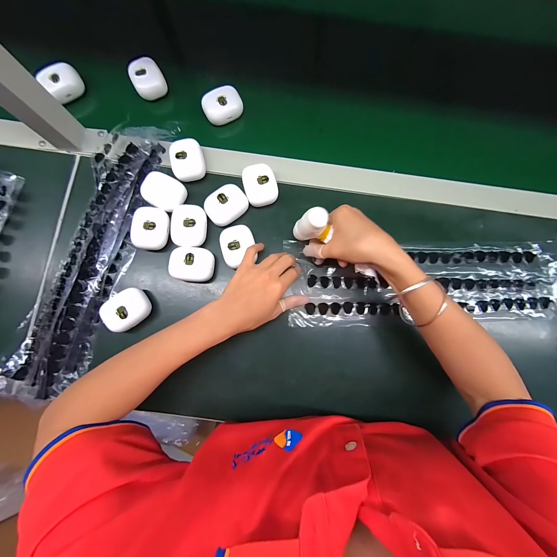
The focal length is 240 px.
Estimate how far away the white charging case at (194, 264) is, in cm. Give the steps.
Opposite edges: (168, 264), (215, 264)
Actual span ≈ 6.5 cm
Span in pixels = 215 − 168 = 47 px
Depth = focal length × actual span / span in pixels = 240 × 6.5 / 47 = 33.2 cm
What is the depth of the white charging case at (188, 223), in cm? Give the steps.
Opposite edges: (188, 204), (188, 247)
Actual span ≈ 6.0 cm
Span in pixels = 247 − 204 = 43 px
Depth = focal length × actual span / span in pixels = 240 × 6.0 / 43 = 33.5 cm
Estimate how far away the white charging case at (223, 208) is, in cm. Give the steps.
Opposite edges: (208, 217), (243, 192)
Actual span ≈ 6.2 cm
Span in pixels = √((243 − 208)² + (217 − 192)²) = 43 px
Depth = focal length × actual span / span in pixels = 240 × 6.2 / 43 = 34.6 cm
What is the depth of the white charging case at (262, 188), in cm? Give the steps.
Opposite edges: (255, 164), (265, 206)
Actual span ≈ 6.3 cm
Span in pixels = √((265 − 255)² + (206 − 164)²) = 43 px
Depth = focal length × actual span / span in pixels = 240 × 6.3 / 43 = 35.2 cm
